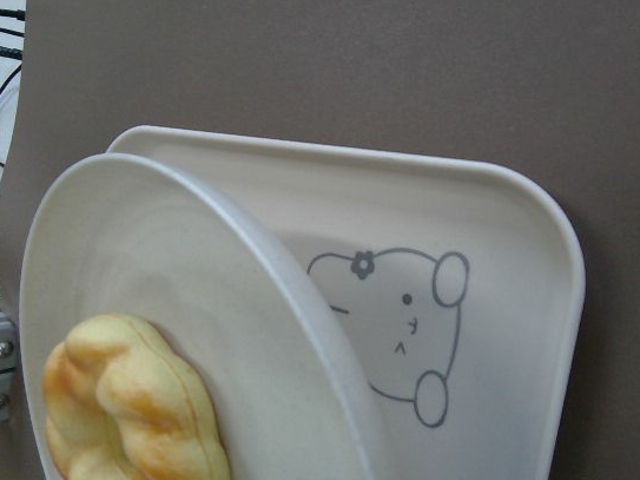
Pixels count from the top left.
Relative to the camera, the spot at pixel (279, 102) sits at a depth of 22.2 cm.
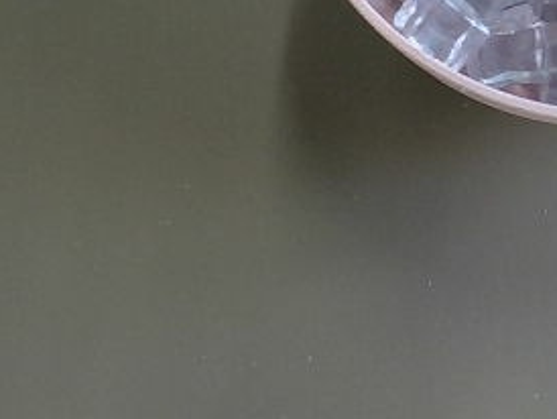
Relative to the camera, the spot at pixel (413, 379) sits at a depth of 35.1 cm.
